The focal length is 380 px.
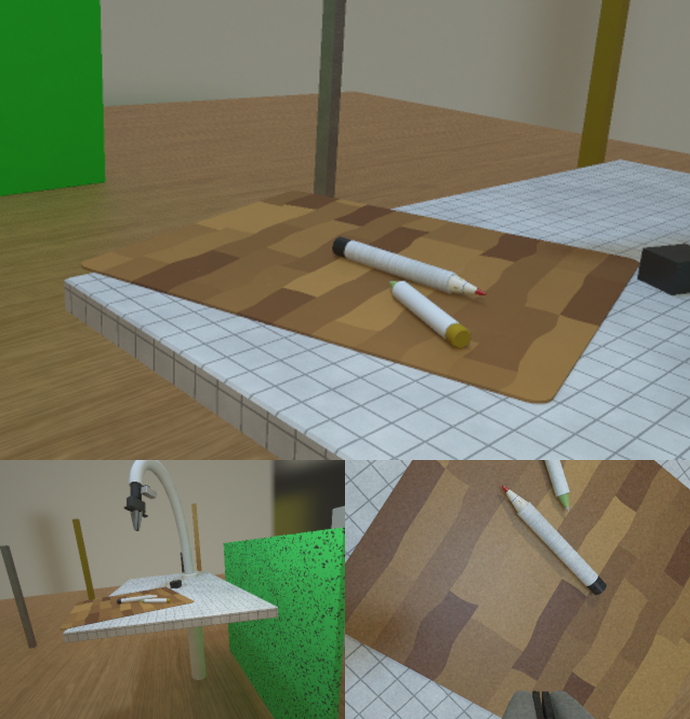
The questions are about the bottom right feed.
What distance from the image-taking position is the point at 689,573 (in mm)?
435

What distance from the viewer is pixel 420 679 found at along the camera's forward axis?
14.22 inches

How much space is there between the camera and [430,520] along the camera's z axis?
13.89 inches

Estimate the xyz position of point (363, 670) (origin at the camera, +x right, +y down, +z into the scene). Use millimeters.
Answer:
(-142, 75, 346)

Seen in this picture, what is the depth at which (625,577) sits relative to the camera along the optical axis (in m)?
0.413

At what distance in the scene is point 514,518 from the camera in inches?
14.77

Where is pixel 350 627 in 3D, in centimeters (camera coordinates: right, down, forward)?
(-15.1, 3.4, 33.9)

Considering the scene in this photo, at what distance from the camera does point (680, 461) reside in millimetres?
426

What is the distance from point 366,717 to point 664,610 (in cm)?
32.8

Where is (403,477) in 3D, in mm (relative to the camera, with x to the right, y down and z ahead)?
(-104, -102, 344)

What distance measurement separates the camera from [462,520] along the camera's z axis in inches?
14.22

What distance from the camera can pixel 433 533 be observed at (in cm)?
35.4

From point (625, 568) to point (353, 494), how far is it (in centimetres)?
28.0

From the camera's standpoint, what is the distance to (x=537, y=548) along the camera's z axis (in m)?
0.384
